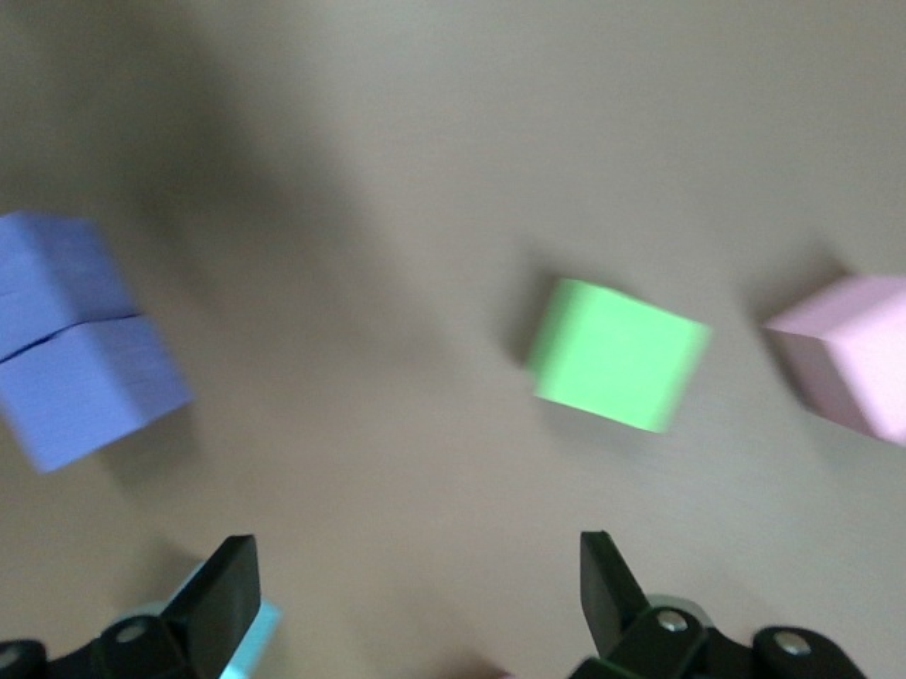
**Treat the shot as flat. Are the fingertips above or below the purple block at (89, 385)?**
Below.

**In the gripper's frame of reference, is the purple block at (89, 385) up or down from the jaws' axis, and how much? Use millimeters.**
26 millimeters up.

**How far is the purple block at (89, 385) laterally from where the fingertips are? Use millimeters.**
168 millimeters left.

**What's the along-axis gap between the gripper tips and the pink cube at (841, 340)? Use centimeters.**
10.9 centimeters.

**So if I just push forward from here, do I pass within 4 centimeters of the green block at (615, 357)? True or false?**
False.

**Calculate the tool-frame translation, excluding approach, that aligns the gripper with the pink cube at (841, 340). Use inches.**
8.0 inches right, 1.9 inches up.

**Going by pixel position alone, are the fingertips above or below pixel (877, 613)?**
Above.

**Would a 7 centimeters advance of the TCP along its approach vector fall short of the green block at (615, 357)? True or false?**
True.

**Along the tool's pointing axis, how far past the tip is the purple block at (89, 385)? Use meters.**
0.107 meters.

